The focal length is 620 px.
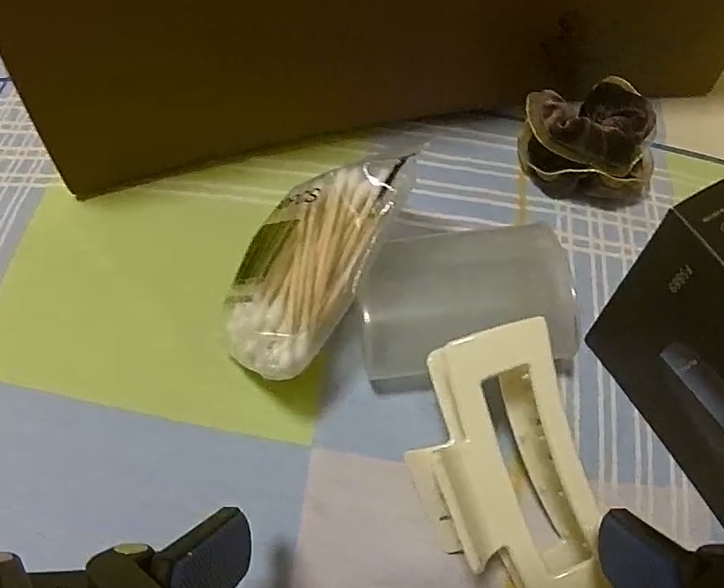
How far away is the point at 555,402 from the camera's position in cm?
16.3

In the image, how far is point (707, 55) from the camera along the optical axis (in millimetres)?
272

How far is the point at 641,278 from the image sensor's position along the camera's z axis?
0.595 feet

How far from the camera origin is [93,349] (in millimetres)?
219

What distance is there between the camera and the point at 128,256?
24.1 centimetres

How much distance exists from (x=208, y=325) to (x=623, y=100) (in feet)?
0.655

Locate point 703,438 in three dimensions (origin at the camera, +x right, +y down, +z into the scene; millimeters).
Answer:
(112, 46, 177)

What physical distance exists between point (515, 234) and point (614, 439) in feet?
0.273

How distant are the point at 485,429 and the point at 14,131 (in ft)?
0.913

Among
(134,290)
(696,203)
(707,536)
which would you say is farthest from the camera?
(134,290)

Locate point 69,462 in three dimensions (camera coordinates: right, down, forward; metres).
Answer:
(-0.105, 0.056, 0.196)

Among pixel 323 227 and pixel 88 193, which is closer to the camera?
pixel 323 227

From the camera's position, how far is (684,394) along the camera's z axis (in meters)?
0.180

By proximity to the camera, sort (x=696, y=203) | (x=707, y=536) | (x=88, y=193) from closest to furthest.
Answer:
(x=696, y=203), (x=707, y=536), (x=88, y=193)

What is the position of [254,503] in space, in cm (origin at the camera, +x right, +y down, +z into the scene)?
(-3.6, 6.7, 19.1)

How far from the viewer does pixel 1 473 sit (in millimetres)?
193

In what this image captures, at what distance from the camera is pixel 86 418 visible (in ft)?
0.672

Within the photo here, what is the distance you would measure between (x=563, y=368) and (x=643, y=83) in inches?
6.64

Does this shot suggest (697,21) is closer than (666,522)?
No

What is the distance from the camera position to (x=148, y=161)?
0.252 meters

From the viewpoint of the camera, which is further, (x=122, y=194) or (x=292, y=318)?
(x=122, y=194)

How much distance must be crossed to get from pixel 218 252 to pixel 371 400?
8.7 centimetres

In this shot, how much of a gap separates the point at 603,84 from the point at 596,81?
1.07 inches
